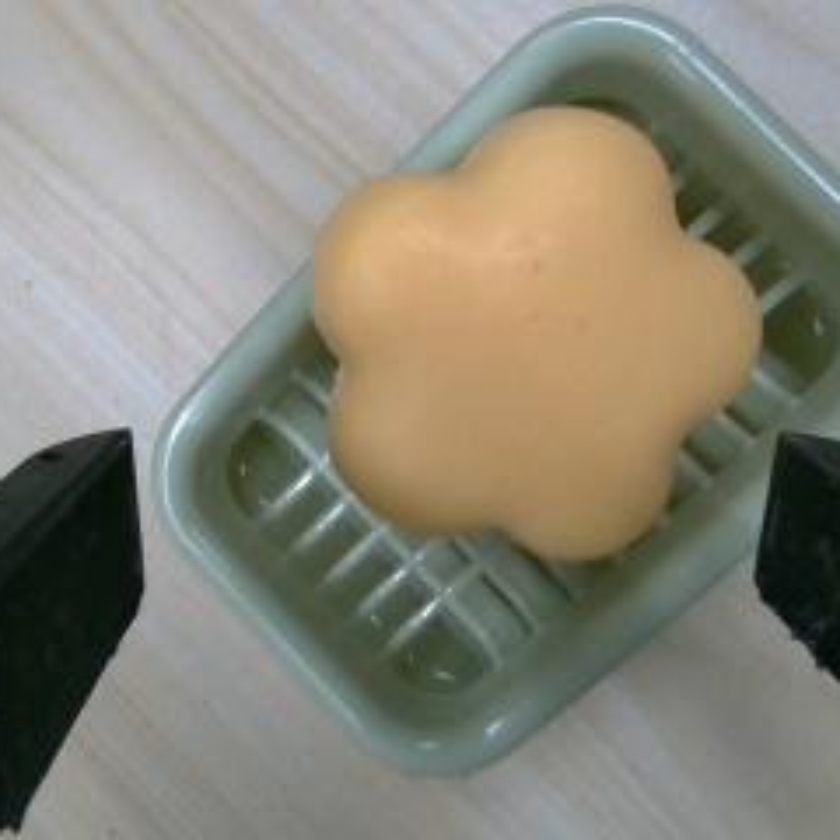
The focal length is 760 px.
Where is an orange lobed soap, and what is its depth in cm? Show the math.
Pixel: (540, 327)
Endpoints: (329, 440), (731, 259)
Span in pixels = sqrt((731 - 329)^2 + (440 - 259)^2) = 441 px
Physical span: about 6.3 cm
Depth = focal length * physical span / span in pixels = 760 * 6.3 / 441 = 10.9 cm
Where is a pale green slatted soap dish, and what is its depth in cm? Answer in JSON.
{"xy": [442, 638], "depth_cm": 15.4}
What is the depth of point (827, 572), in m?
0.081
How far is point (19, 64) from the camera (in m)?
0.169
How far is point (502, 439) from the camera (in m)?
0.107
